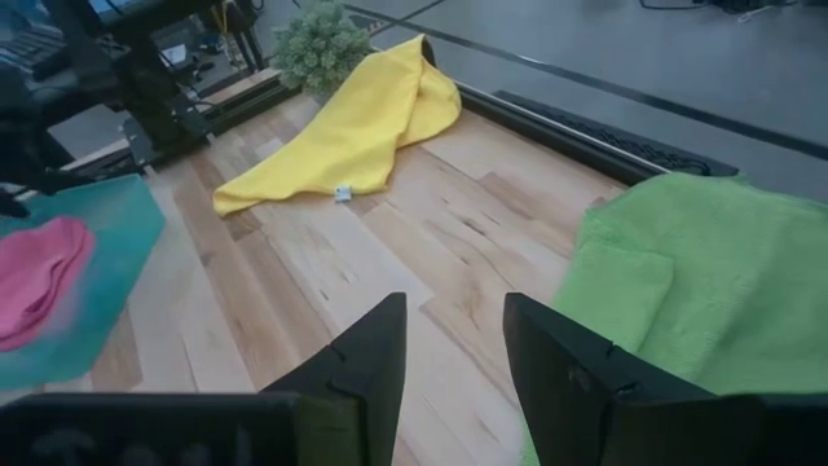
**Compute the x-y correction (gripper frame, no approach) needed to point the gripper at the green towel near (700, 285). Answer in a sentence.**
It's 20.9 cm right and 9.3 cm down in the gripper's frame.

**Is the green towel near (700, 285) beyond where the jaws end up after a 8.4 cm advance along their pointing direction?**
yes

